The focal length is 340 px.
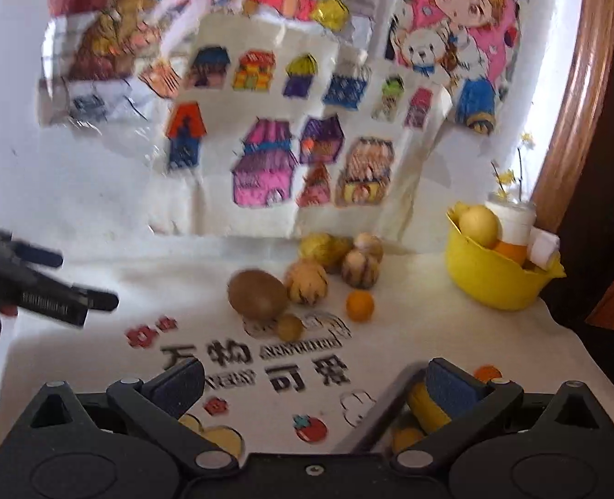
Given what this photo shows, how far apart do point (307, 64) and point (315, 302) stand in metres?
0.272

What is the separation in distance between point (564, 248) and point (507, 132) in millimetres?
243

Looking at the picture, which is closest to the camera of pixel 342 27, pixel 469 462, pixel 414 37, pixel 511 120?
pixel 469 462

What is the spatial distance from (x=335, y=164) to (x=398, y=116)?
0.365 feet

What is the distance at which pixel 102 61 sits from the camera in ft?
0.898

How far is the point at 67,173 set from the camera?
31.6 centimetres

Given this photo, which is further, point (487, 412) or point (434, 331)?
point (434, 331)

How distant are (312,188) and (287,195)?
34 mm

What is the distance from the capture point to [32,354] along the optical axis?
23.6 cm

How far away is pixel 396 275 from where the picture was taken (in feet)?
1.640

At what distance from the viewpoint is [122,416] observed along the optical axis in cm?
6.9

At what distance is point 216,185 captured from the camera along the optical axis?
1.290 ft

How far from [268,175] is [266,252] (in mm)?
106

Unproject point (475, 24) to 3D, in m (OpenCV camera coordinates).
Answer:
(0.247, -0.346, 0.389)

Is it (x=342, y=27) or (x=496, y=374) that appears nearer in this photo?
(x=496, y=374)

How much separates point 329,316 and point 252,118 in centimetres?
24.1

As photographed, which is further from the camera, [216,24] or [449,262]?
[449,262]

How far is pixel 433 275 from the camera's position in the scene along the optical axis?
20.49 inches

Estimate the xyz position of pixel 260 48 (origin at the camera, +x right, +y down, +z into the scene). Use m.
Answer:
(-0.050, -0.215, 0.322)

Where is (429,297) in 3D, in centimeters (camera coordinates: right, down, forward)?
(17.3, 6.6, 46.0)

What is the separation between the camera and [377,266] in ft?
1.440

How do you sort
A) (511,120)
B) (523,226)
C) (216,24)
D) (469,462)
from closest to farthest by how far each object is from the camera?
(469,462), (216,24), (523,226), (511,120)

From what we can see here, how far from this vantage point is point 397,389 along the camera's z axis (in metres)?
0.287
